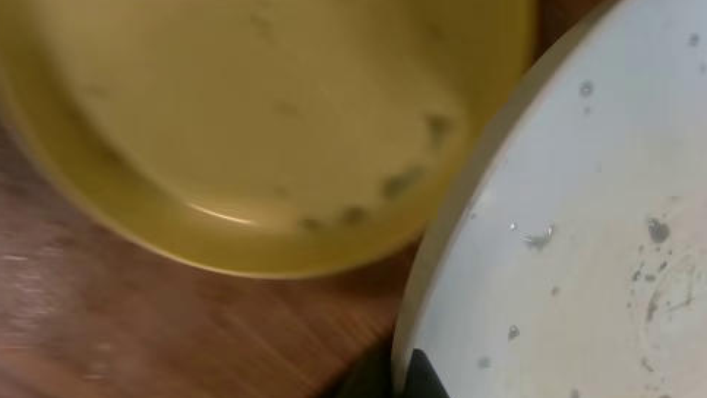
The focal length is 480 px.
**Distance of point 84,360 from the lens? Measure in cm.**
20.5 centimetres

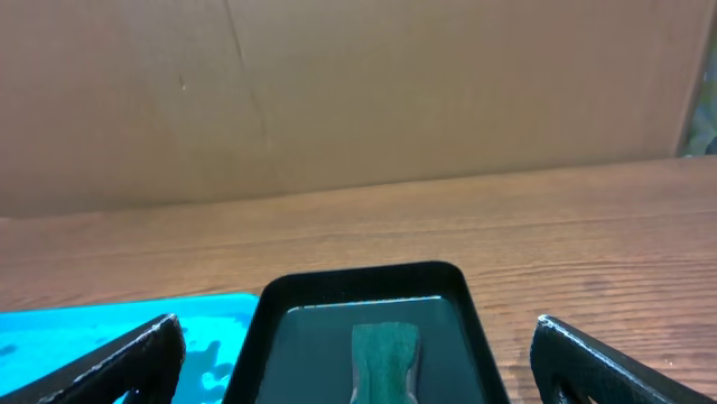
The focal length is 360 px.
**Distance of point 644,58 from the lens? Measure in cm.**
51.3 centimetres

